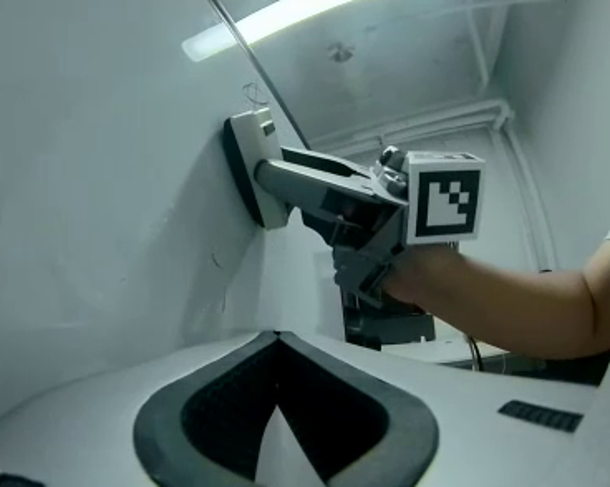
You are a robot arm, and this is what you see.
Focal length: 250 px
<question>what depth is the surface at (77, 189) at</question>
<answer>I'd estimate 81 millimeters.</answer>
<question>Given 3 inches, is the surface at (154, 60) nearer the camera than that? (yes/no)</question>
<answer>No</answer>
